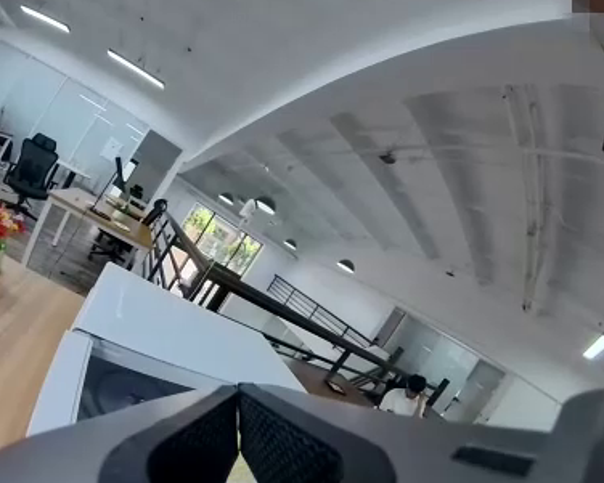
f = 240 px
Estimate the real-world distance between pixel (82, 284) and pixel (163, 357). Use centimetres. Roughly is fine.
I get 232 centimetres.
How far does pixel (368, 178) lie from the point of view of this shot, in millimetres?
Maybe 4178 millimetres.
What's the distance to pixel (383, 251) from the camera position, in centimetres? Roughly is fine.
It's roughly 625 centimetres from the lens.
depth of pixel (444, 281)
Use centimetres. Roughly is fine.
Roughly 543 centimetres.
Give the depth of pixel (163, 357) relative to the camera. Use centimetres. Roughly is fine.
25 centimetres from the camera.
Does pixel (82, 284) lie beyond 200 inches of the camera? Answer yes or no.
No
